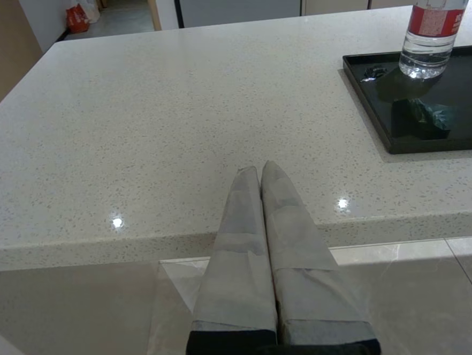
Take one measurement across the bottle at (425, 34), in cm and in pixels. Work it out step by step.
True span ≈ 6.2 cm
Edges: (407, 28), (453, 43)
Span in the image = √((453 − 407)² + (43 − 28)²) = 48 px
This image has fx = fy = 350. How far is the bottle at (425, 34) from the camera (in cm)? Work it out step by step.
Depth = focal length × true span / span in the image = 350 × 6.2 / 48 = 45.2 cm
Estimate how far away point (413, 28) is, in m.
0.473
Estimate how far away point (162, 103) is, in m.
0.527
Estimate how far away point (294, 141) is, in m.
0.430
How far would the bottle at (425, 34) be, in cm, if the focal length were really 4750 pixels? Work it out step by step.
Depth = focal length × true span / span in the image = 4750 × 6.2 / 48 = 613.5 cm
